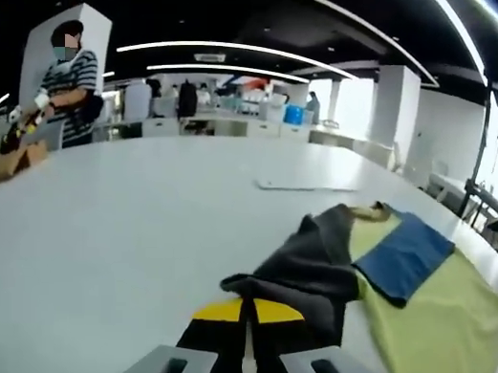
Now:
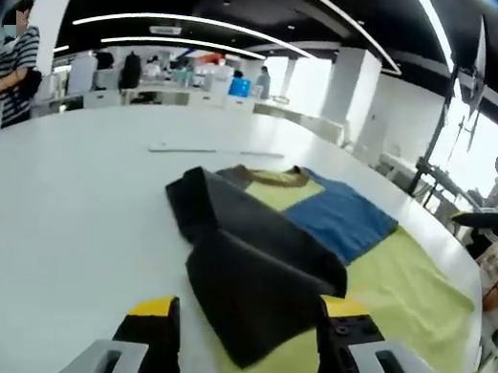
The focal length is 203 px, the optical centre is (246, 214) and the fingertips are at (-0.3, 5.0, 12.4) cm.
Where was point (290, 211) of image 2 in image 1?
[383, 242]
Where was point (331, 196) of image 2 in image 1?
[407, 226]
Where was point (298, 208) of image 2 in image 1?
[388, 239]
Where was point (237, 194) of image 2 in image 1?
[346, 231]
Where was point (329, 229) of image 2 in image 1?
[411, 253]
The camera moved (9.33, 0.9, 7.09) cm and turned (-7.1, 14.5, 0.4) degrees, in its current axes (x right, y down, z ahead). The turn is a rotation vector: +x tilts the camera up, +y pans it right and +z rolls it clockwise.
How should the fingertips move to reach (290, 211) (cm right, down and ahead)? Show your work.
In image 1: (383, 242)
Lens distortion: too large to triangulate
Estimated depth ≈ 24.3 cm
Right of the camera = (x − centre x) × depth / focal length = (290 − 246) × 24.3 / 203 = 5.3 cm
Down from the camera = (y − centre y) × depth / focal length = (211 − 214) × 24.3 / 203 = -0.4 cm
From the fingertips = (right, down, depth) − fingertips = (5.3, -0.4, 24.3) − (-0.3, 5.0, 12.4) = (5.6, -5.4, 11.9) cm
Would the fingertips close on that exact spot? no
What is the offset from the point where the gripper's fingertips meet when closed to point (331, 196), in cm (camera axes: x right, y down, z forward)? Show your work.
In image 1: (407, 226)
Lens distortion: too large to triangulate
Estimated depth ≈ 30.6 cm
Right of the camera ≈ 13.6 cm
Down from the camera ≈ -2.9 cm
From the fingertips = (right, down, depth) − fingertips = (13.6, -2.9, 30.6) − (-0.3, 5.0, 12.4) = (13.9, -7.9, 18.2) cm
Would the fingertips close on that exact spot? no
